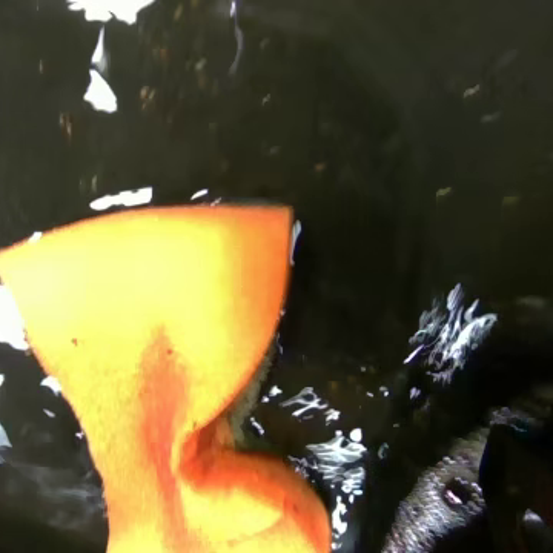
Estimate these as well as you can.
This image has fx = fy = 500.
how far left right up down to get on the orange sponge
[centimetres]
1.3 centimeters to the left, 3.5 centimeters up
